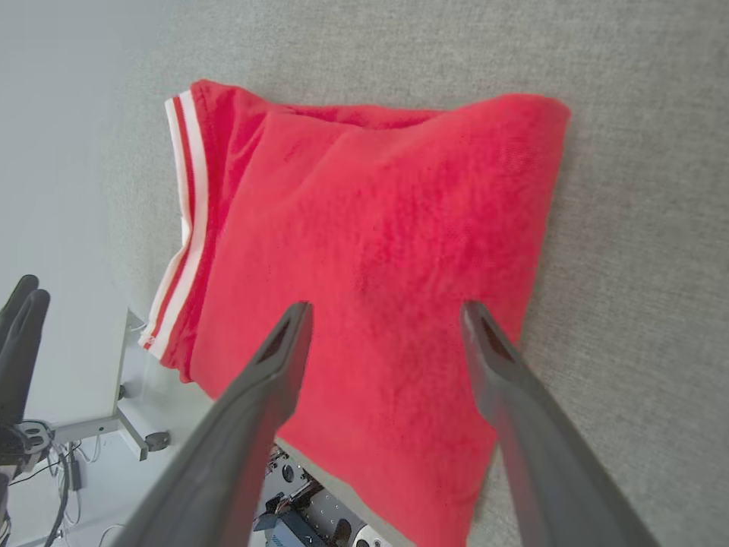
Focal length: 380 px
The distance from the camera to pixel <540, 322> is 121 mm.
The distance between the lens and pixel <706, 466> is 95 mm.
The depth of pixel <694, 216> is 93 mm.
The scene depth at pixel <117, 104> is 395 mm.
In the real scene, pixel <540, 322> and pixel <726, 240> are separated by 55 mm, point to point.
Measured point to point, pixel <117, 104> and pixel <650, 460> are 502 mm apart.
